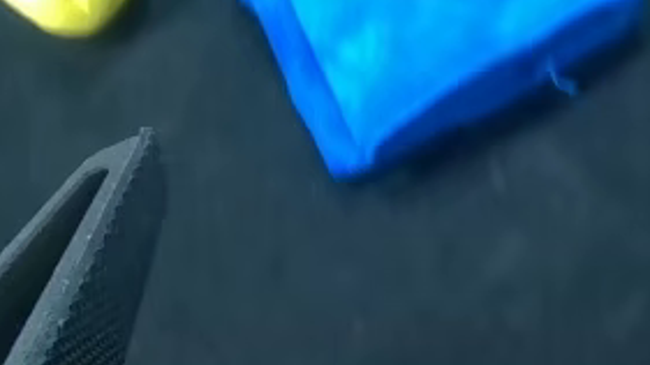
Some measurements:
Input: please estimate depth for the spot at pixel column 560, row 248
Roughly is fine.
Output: That's 10 inches.
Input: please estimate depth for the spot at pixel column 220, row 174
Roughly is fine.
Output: That's 13 inches.
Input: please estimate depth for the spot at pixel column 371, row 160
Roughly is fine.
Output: That's 11 inches.
